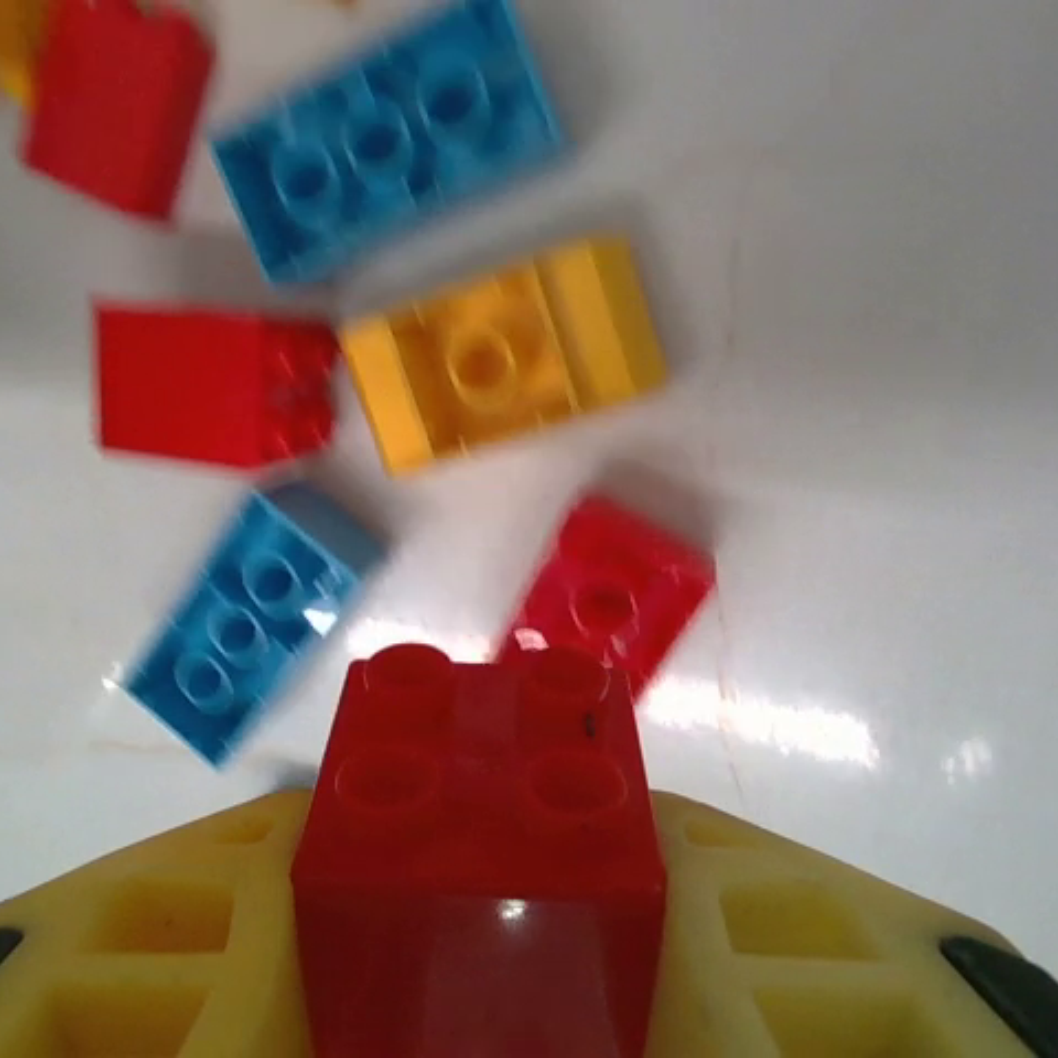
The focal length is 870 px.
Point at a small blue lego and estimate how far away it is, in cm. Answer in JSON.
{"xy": [283, 571], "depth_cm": 19.1}
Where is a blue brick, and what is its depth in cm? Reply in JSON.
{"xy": [439, 115], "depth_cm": 15.9}
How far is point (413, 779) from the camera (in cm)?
7.5
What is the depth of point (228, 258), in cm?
19.8
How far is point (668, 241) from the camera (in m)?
0.17
